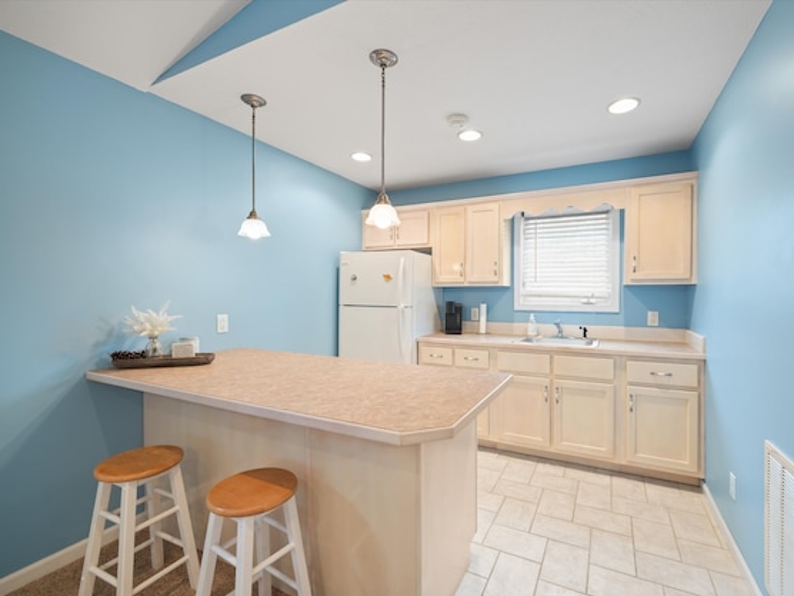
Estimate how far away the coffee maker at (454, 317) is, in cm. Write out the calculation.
Edges: (453, 301), (452, 334)
Real size ≈ 33.1 cm
Size in pixels = √((453 − 452)² + (334 − 301)²) = 33 px
Focal length ≈ 360 px
Distance from the camera = focal length × real size / size in pixels = 360 × 33.1 / 33 = 361.1 cm
